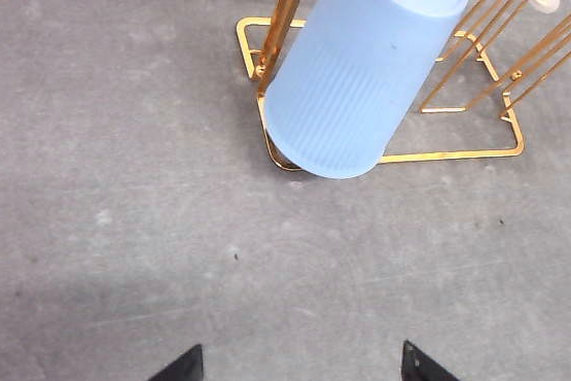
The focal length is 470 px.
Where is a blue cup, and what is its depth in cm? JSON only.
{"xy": [354, 71], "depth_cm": 22.6}
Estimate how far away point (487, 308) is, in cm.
34.1
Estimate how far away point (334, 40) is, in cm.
22.3
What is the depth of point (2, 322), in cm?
24.2
